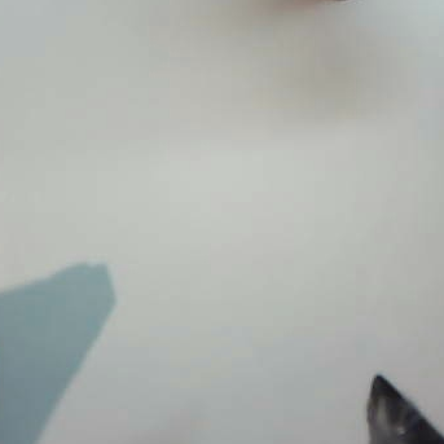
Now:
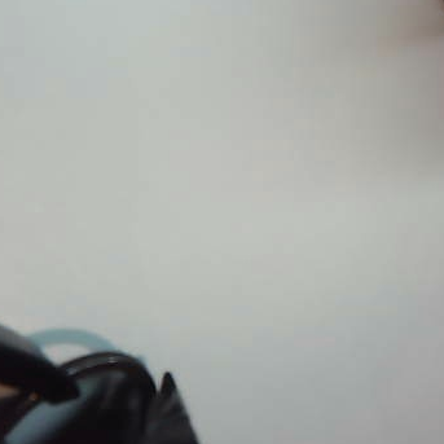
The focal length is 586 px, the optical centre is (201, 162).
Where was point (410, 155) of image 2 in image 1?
[275, 111]
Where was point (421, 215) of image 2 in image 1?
[290, 165]
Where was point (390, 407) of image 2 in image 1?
[271, 337]
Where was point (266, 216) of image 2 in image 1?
[128, 165]
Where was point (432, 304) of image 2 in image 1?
[308, 245]
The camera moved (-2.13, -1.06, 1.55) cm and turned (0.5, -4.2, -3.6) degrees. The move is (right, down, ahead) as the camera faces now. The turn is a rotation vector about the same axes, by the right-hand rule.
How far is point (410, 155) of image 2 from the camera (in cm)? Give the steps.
Same point in image 1: (275, 111)
Lens distortion: small
Corrected for the turn = (275, 111) rotated by (-0.5, 4.2, 3.6) degrees = (322, 122)
Parallax in x = 322 − 410 = -88 px
Pixels from centre = 322 − 201 = 121 px
Depth = (focal length × move right − pixels from centre × move ahead) / parallax = (586 × (-2.13) − 121 × 1.55) / (-88) = (-1248.18 − 187.55) / (-88) = -1435.73 / (-88) = 16.3 cm
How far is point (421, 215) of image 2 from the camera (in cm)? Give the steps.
Same point in image 1: (290, 165)
Lens distortion: small
Corrected for the turn = (290, 165) rotated by (-0.5, 4.2, 3.6) degrees = (334, 177)
Parallax in x = 334 − 421 = -87 px
Pixels from centre = 334 − 201 = 133 px
Depth = (focal length × move right − pixels from centre × move ahead) / parallax = (586 × (-2.13) − 133 × 1.55) / (-87) = (-1248.18 − 206.15) / (-87) = -1454.33 / (-87) = 16.7 cm
